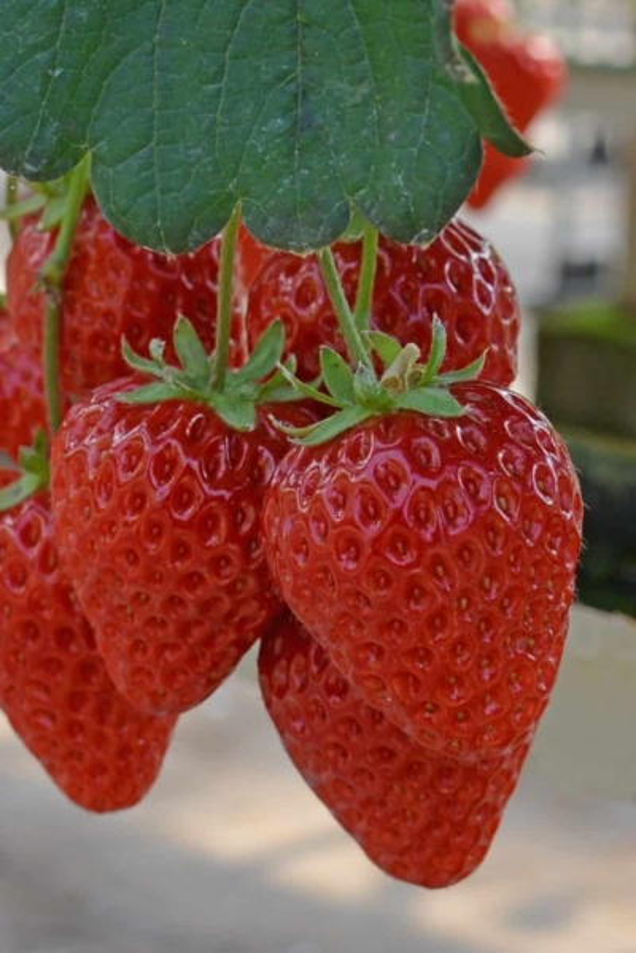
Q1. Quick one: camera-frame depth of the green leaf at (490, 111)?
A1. 28.6 centimeters

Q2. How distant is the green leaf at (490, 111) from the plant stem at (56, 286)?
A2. 9.5 centimeters

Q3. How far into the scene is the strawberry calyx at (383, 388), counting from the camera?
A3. 31.3 centimeters

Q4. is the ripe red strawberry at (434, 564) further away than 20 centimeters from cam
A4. yes

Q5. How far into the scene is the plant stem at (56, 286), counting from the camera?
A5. 35.9 centimeters

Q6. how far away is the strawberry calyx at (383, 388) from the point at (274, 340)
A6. 2.9 centimeters

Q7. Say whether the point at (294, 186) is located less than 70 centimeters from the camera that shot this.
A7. yes

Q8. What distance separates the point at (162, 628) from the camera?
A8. 34.2 centimeters

